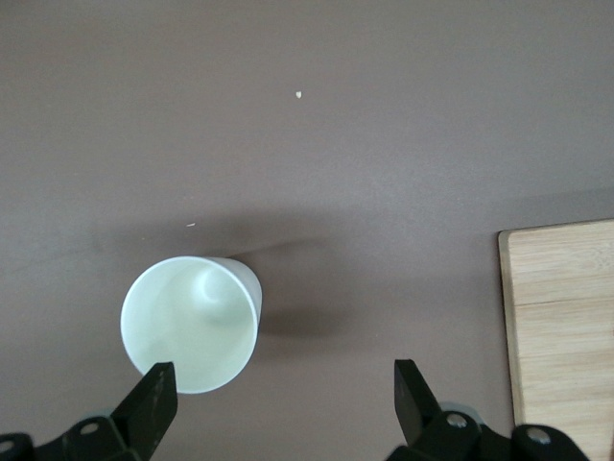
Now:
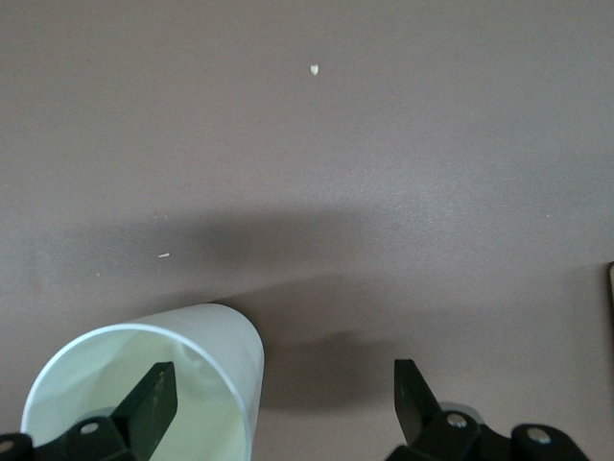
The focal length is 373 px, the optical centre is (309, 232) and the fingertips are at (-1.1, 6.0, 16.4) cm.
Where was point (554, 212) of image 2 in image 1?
[462, 196]
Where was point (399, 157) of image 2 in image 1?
[357, 157]
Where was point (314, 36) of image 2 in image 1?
[298, 70]
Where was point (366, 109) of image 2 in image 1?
[335, 123]
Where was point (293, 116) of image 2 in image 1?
[283, 128]
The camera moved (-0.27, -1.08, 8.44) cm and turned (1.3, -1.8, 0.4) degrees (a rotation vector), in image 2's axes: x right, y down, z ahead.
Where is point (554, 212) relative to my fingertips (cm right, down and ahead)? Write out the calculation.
Same point in image 1: (462, 196)
Lens distortion: small
With the camera's turn undone = (462, 196) rotated by (-1.3, 1.8, -0.4) degrees = (475, 203)
Parallax in x = 475 - 554 = -79 px
Pixels from centre = 475 - 309 = 166 px
Depth = (focal length × move right - pixels from centre × move ahead) / parallax = (373 × (-0.27) - 166 × 8.44) / (-79) = (-100.71 - 1401.04) / (-79) = -1501.75 / (-79) = 19.0 cm
Right of the camera = (x - centre x) × depth / focal length = (554 - 309) × 19.0 / 373 = 12.5 cm
Down from the camera = (y - centre y) × depth / focal length = (212 - 232) × 19.0 / 373 = -1.0 cm
From the fingertips = (right, down, depth) - fingertips = (12.5, -1.0, 19.0) - (-1.1, 6.0, 16.4) = (13.6, -7.0, 2.6) cm
Between the fingers? no
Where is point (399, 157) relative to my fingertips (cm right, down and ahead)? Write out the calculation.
Same point in image 1: (357, 157)
Lens distortion: small
With the camera's turn undone = (357, 157) rotated by (-1.3, 1.8, -0.4) degrees = (368, 165)
Parallax in x = 368 - 399 = -31 px
Pixels from centre = 368 - 309 = 59 px
Depth = (focal length × move right - pixels from centre × move ahead) / parallax = (373 × (-0.27) - 59 × 8.44) / (-31) = (-100.71 - 497.96) / (-31) = -598.67 / (-31) = 19.3 cm
Right of the camera = (x - centre x) × depth / focal length = (399 - 309) × 19.3 / 373 = 4.7 cm
Down from the camera = (y - centre y) × depth / focal length = (157 - 232) × 19.3 / 373 = -3.9 cm
From the fingertips = (right, down, depth) - fingertips = (4.7, -3.9, 19.3) - (-1.1, 6.0, 16.4) = (5.8, -9.9, 2.9) cm
Between the fingers? no
